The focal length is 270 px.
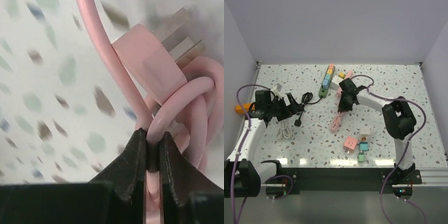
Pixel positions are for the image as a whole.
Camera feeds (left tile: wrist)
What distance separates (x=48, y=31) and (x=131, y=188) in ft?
0.423

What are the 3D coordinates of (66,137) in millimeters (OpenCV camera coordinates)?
(-35, 20, 224)

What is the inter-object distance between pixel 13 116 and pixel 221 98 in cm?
18.0

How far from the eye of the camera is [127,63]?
115 millimetres

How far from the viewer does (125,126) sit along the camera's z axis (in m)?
0.187

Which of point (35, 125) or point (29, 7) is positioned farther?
point (35, 125)

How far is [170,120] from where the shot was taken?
12.0 centimetres

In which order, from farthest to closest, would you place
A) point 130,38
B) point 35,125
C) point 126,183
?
point 35,125 → point 130,38 → point 126,183

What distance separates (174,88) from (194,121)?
2.0cm

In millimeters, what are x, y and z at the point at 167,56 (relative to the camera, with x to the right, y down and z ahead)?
(24, -23, 113)

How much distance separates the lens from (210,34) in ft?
0.408

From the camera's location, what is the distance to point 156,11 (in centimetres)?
13.2

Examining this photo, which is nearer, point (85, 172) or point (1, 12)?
point (1, 12)

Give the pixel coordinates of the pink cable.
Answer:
(206, 93)

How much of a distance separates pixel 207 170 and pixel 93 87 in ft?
0.304

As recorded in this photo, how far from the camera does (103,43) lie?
0.118m

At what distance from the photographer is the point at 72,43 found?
16.9cm

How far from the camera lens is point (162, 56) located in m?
0.113
